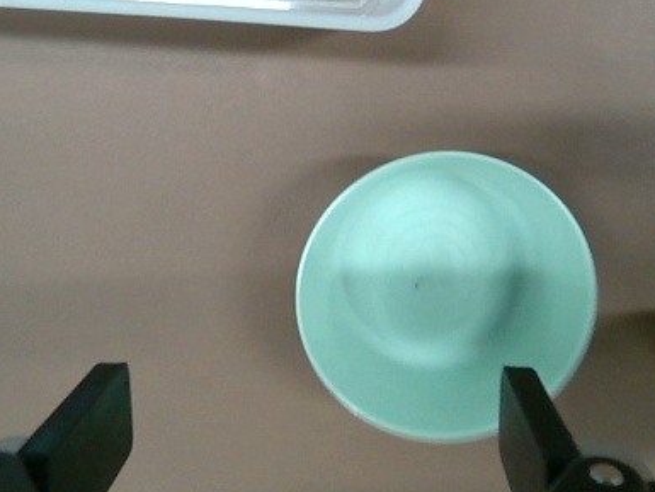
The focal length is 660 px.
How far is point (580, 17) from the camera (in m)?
0.29
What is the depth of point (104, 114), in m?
0.29
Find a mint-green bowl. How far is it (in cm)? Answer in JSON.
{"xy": [446, 271], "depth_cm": 30.4}
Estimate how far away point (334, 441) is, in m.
0.32
